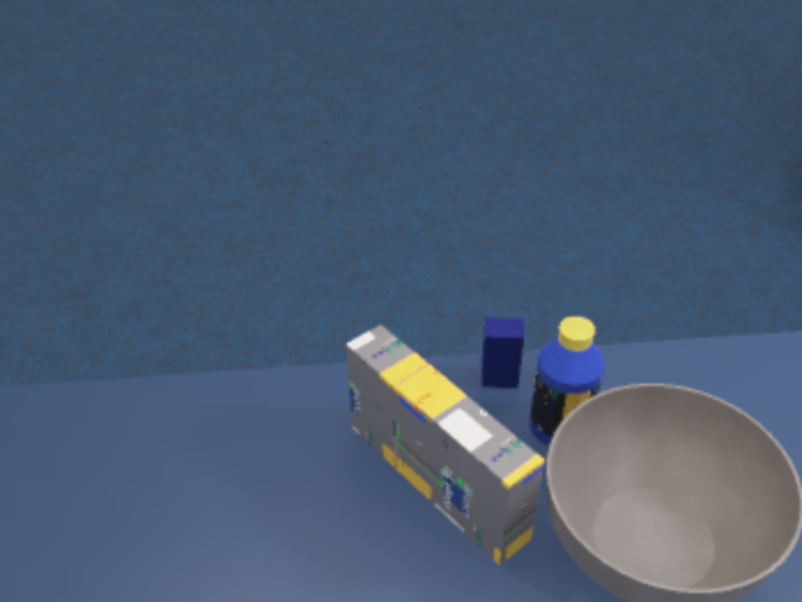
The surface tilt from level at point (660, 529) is 0 degrees.
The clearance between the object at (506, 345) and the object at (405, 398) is 9 cm.
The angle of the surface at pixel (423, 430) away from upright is 1 degree.
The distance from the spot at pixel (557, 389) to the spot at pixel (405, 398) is 14 cm.
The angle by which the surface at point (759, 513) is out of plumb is 33 degrees.
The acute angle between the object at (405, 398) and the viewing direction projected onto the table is 39 degrees.
